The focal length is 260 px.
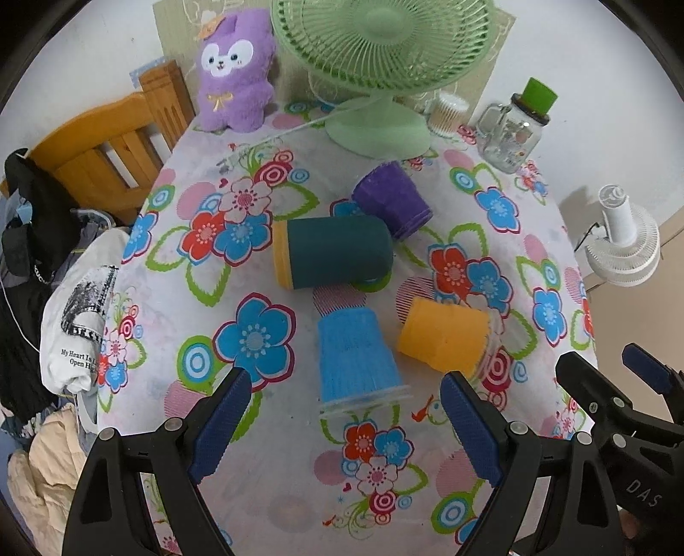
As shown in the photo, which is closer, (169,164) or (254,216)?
(254,216)

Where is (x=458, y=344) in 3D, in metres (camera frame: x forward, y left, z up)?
(0.199, -0.094, -0.038)

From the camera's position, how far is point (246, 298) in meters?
0.26

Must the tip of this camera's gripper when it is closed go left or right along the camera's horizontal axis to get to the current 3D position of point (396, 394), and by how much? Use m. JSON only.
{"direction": "right", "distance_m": 0.037}

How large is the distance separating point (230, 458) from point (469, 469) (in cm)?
24.6

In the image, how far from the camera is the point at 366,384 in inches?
6.88

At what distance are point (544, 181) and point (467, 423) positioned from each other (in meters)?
0.55

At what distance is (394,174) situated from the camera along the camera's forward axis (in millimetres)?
248

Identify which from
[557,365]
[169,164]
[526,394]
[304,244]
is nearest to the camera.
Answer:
[557,365]

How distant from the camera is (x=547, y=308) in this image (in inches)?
11.21

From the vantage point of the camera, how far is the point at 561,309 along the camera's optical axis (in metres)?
0.29

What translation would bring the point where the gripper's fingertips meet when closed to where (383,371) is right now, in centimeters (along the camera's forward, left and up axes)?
(5.4, -2.9, -1.8)

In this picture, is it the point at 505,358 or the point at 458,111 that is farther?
the point at 458,111

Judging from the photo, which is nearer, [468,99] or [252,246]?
[252,246]

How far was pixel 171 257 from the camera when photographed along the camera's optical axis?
267 mm

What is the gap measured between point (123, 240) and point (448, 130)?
708 mm

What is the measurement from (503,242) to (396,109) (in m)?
0.28

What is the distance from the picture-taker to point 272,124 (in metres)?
0.36

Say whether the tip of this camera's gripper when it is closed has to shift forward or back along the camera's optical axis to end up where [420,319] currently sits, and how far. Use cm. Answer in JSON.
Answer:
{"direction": "forward", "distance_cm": 8.2}

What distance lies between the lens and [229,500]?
18.7 centimetres

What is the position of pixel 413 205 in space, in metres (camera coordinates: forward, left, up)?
(0.251, -0.070, 0.095)

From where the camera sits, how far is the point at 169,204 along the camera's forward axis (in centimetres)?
29.3

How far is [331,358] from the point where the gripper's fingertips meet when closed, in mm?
68

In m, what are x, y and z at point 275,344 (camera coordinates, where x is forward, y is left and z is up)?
(0.246, 0.067, -0.045)

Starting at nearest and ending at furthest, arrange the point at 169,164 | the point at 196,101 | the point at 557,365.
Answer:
1. the point at 557,365
2. the point at 169,164
3. the point at 196,101

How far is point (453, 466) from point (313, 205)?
337mm

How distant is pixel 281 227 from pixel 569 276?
1.411ft
